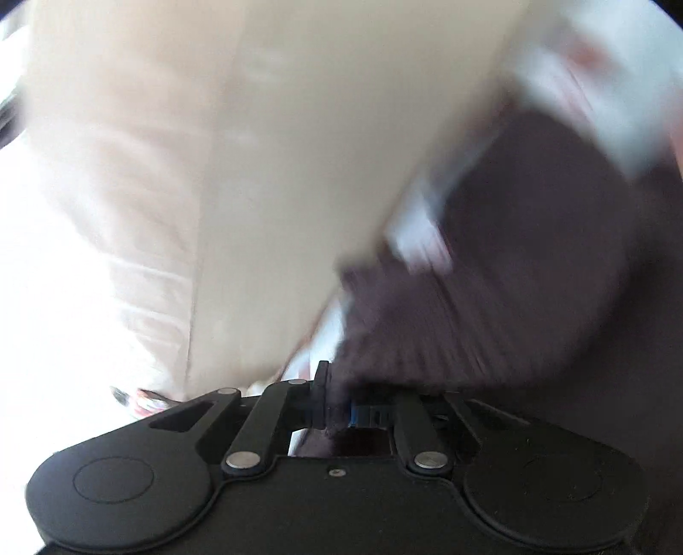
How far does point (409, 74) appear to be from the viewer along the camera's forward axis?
253 mm

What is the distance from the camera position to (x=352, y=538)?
0.04m

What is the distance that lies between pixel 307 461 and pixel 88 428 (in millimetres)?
1378

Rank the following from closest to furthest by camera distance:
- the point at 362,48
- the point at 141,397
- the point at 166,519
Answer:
the point at 166,519 → the point at 362,48 → the point at 141,397

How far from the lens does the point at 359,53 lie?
0.782ft

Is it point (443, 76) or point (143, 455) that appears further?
point (443, 76)

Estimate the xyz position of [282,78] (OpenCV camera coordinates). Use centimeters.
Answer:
(-4.8, -21.7, 25.8)

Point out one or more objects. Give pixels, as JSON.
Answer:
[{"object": "cream cushion", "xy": [278, 171]}, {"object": "checked cover", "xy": [619, 86]}]

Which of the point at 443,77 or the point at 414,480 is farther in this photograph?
the point at 443,77

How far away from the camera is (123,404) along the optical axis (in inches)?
33.81

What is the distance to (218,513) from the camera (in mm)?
43

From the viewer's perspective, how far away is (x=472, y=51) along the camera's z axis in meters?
0.22

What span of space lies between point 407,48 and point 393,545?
1.142 feet

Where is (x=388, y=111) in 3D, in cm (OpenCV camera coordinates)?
(6.1, -19.4, 28.7)

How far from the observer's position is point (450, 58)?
9.14 inches

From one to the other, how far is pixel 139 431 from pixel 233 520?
1.38 inches

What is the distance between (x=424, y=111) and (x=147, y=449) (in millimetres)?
352

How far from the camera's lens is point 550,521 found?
0.03 meters
